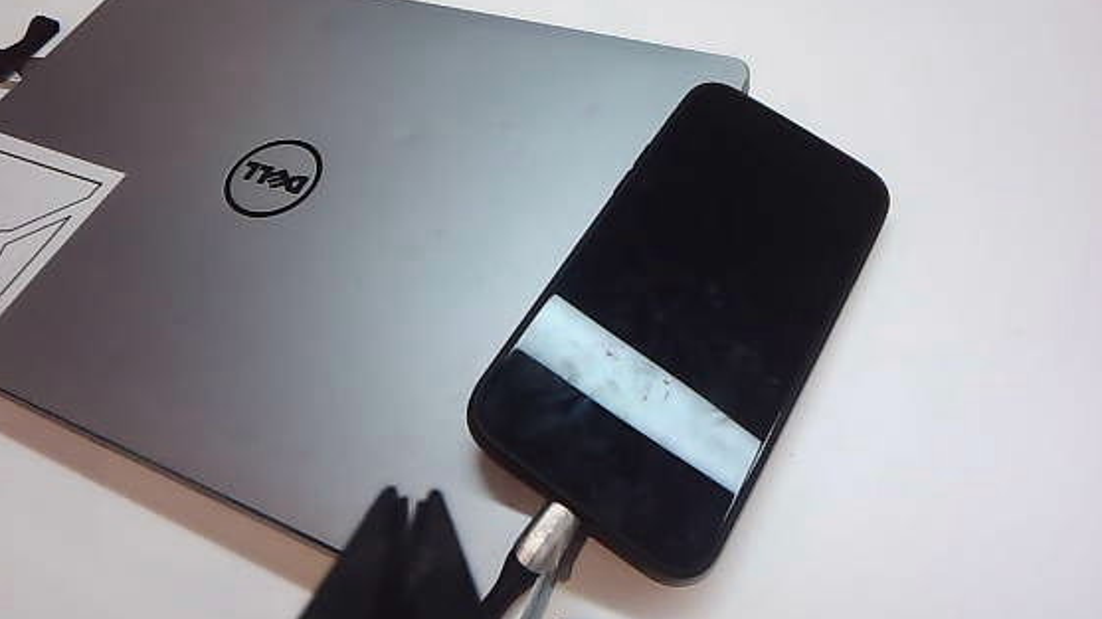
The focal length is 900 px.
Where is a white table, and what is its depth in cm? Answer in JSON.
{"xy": [984, 4], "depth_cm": 38.3}
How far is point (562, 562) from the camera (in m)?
0.259
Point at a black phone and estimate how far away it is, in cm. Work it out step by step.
Position in the image: (687, 311)
Edges: (569, 254), (798, 397)
Size in pixels = √((798 − 569)² + (397 − 254)²) = 270 px
True size ≈ 8.0 cm
Depth = focal length × true size ÷ size in pixels = 900 × 8.0 ÷ 270 = 26.7 cm
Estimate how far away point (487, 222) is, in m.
0.326
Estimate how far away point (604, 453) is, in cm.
25.5
